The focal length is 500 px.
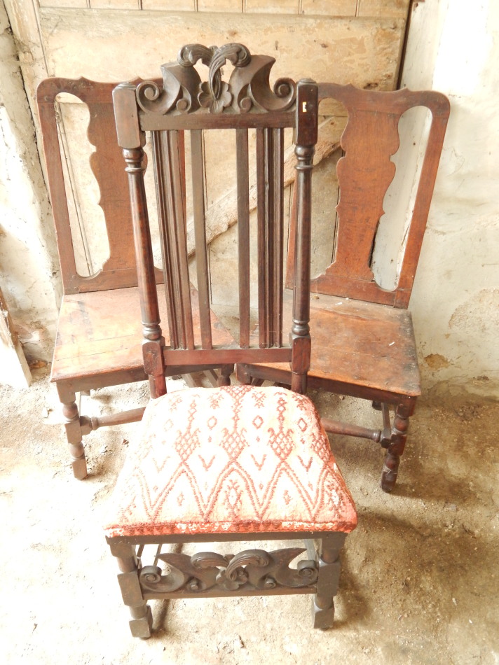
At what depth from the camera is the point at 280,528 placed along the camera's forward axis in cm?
108

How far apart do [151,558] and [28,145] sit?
1.57 meters

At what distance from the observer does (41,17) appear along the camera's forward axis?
1.71 m

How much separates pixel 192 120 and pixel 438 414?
1592mm

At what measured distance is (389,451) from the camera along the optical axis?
170 centimetres

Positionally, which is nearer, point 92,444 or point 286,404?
point 286,404

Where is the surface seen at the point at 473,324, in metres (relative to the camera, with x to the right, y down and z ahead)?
(0.88, -0.03, 1.98)

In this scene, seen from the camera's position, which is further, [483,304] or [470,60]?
[483,304]

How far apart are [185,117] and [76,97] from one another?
95 centimetres

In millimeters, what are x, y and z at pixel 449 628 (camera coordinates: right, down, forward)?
(559, 827, 1400)

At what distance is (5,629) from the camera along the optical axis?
141cm

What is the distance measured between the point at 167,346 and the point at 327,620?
2.83ft

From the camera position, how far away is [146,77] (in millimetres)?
1806

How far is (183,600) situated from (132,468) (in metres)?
0.57

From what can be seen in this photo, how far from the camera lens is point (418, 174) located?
5.69ft

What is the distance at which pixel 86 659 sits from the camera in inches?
52.7

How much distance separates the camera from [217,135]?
194 cm

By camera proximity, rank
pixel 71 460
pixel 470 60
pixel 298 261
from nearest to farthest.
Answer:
pixel 298 261 → pixel 470 60 → pixel 71 460

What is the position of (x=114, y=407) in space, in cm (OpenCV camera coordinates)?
(-58, 32, 216)

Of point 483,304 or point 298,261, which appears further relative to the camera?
point 483,304

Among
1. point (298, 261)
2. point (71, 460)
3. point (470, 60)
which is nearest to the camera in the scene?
point (298, 261)

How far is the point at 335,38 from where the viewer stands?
1.76 metres

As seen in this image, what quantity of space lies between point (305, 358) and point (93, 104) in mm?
1068
